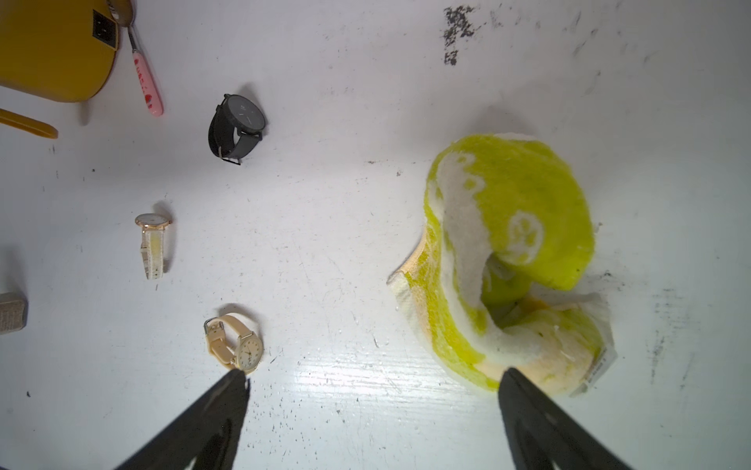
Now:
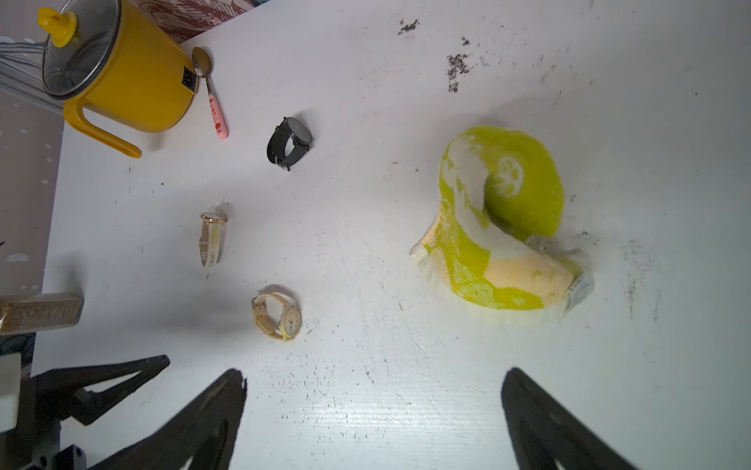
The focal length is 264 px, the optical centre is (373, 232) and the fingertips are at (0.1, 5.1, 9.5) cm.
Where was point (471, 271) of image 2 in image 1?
[459, 355]
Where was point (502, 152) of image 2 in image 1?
[513, 197]
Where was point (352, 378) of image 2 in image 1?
[321, 414]
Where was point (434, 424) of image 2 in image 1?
out of view
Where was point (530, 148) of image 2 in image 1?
[556, 186]
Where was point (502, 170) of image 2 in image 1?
[514, 240]
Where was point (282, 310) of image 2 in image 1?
[238, 341]
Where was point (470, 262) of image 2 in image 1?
[459, 347]
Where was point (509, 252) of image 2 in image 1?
[513, 359]
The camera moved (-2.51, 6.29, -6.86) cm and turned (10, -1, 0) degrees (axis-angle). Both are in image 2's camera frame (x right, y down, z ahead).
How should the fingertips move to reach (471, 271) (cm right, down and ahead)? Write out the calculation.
Same point in image 1: (459, 355)
Lens distortion: small
Corrected for the turn = (459, 355) rotated by (-10, 1, 0) degrees = (474, 418)
Shift in y = 418 - 271 = 147 px
Pixels from centre = 418 - 232 = 186 px
Depth = (focal length * move down - pixels from centre * move ahead) / shift = (264 * 6.29 - 186 * (-6.86)) / 147 = (1660.56 - (-1275.96)) / 147 = 2936.52 / 147 = 20.0 cm
Right of the camera ~ 7.5 cm
Down from the camera ~ 2.8 cm
Offset = (right, down, depth) - fingertips = (7.5, 2.8, 20.0) - (0.1, 5.1, 9.5) = (7.4, -2.3, 10.5) cm
Between the fingers? no
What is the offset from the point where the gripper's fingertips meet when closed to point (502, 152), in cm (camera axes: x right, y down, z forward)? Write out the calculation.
Same point in image 1: (513, 197)
Lens distortion: small
Corrected for the turn = (513, 197) rotated by (-10, 1, 0) degrees = (518, 243)
Shift in y = 243 - 152 = 91 px
Pixels from centre = 243 - 232 = 11 px
Depth = (focal length * move down - pixels from centre * move ahead) / shift = (264 * 6.29 - 11 * (-6.86)) / 91 = (1660.56 - (-75.46)) / 91 = 1736.02 / 91 = 19.1 cm
Right of the camera ~ 9.3 cm
Down from the camera ~ -5.4 cm
Offset = (right, down, depth) - fingertips = (9.3, -5.4, 19.1) - (0.1, 5.1, 9.5) = (9.2, -10.5, 9.6) cm
Between the fingers? no
